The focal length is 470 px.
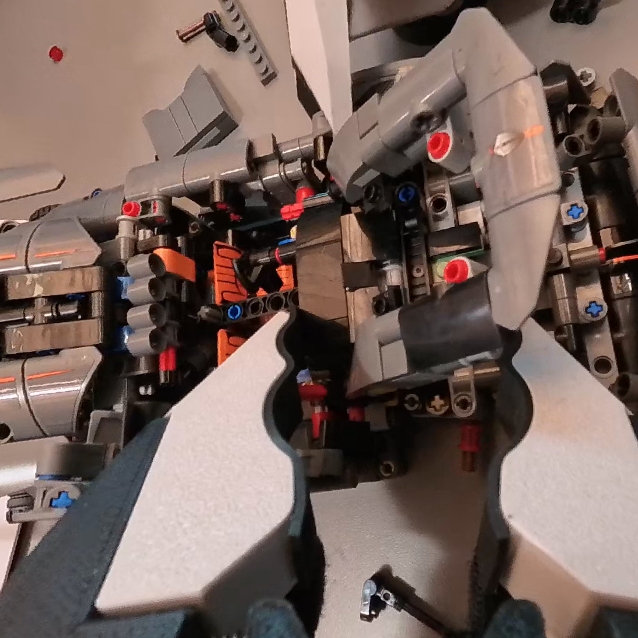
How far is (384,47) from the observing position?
0.212 meters

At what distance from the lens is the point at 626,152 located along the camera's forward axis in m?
0.128

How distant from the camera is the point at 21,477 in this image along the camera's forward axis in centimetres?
15.1

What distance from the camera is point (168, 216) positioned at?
0.172m

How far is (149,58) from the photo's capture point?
28.8cm

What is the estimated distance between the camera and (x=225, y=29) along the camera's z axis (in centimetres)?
26.2

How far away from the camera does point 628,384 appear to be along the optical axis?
11.1cm

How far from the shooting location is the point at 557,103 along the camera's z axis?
13.4 cm

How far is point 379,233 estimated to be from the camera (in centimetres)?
13.7
